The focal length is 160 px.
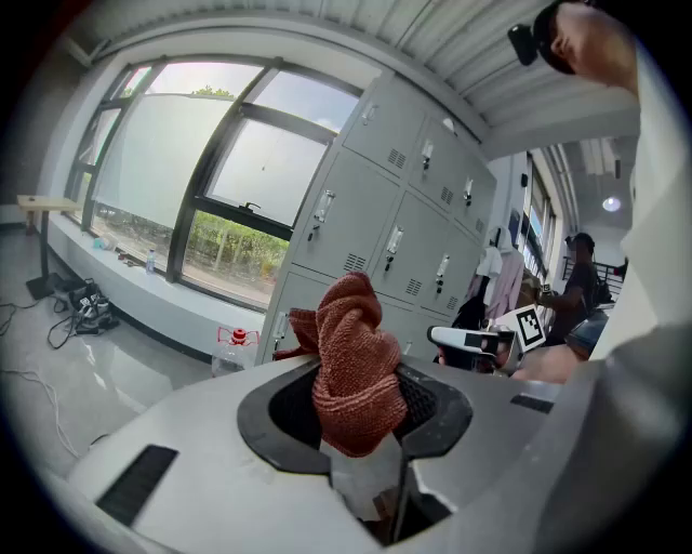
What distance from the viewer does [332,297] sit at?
9.5 centimetres

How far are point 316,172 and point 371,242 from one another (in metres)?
0.897

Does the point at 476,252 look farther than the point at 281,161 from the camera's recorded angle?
No

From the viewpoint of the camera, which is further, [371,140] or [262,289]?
[262,289]

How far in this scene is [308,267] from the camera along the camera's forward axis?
0.543 meters

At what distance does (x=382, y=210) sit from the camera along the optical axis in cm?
56.8

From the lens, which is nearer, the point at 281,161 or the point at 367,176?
the point at 367,176

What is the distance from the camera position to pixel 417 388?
0.065m

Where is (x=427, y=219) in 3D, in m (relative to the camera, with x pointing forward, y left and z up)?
(0.626, -0.336, 0.241)

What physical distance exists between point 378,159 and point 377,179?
0.079m

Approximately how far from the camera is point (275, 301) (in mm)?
537

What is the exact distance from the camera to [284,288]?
21.13 inches

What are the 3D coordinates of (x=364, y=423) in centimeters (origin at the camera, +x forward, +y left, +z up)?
(6.9, -0.9, -7.8)

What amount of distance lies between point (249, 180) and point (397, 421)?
1425mm

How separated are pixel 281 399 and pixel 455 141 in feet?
3.494

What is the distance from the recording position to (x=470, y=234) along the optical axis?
71.3 cm

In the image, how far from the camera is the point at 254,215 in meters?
1.040

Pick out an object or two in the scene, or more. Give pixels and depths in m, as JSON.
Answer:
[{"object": "rust-red terry cloth", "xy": [354, 355], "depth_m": 0.078}]
